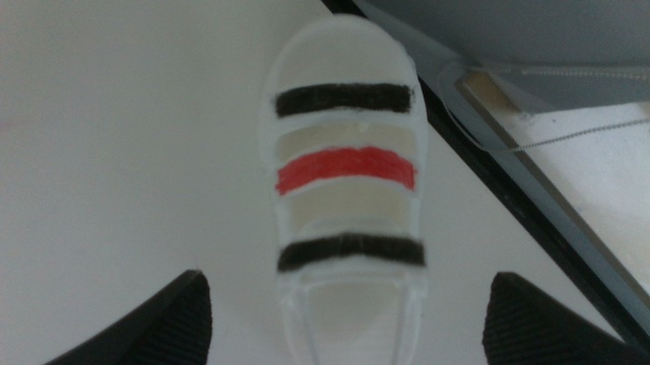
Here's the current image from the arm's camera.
the small white strapped shoe at (345,173)–the surface at (80,226) distance - 4.4 inches
the small white strapped shoe at (345,173) depth value - 7.1 inches
camera-to-surface at (431,127) distance - 7.5 inches
the surface at (524,257) distance to camera - 7.4 inches
the surface at (53,64) camera depth - 7.3 inches
the surface at (80,226) vs the surface at (160,351) depth delta - 4.1 inches
